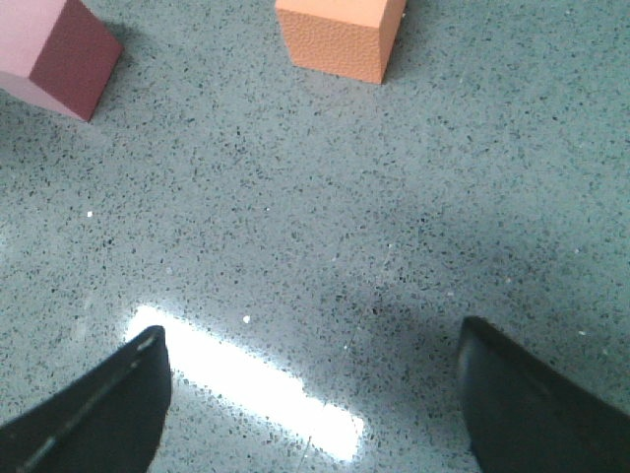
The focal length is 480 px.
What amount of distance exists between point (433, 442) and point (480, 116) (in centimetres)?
18.9

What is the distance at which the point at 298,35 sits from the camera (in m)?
0.285

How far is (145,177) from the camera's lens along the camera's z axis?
0.319 meters

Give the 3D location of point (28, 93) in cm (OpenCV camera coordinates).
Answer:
(-18.1, -8.4, 31.2)

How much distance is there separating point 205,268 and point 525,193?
0.642 ft

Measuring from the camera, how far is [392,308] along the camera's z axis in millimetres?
279

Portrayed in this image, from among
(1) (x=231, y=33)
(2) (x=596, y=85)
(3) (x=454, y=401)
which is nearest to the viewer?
(3) (x=454, y=401)

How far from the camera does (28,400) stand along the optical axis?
29.7cm

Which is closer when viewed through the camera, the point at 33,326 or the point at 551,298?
the point at 551,298

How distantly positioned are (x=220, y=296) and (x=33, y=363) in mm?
124

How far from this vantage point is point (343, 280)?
0.939ft

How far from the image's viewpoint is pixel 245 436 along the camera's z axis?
274mm

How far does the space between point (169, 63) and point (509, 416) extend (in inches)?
12.45

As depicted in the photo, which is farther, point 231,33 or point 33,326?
point 231,33

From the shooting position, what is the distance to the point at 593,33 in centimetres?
29.9

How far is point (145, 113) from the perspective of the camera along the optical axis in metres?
0.330

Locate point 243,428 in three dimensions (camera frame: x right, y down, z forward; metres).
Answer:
(-0.039, 0.115, 0.276)

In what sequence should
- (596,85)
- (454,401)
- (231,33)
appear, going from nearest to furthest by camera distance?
(454,401) < (596,85) < (231,33)

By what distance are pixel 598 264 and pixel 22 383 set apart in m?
0.345

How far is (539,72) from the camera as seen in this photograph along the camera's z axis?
29.8 centimetres

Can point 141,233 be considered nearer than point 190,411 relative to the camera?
No

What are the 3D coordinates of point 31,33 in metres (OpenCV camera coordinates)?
(-0.162, -0.111, 0.283)

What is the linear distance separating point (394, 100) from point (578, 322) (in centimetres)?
16.6
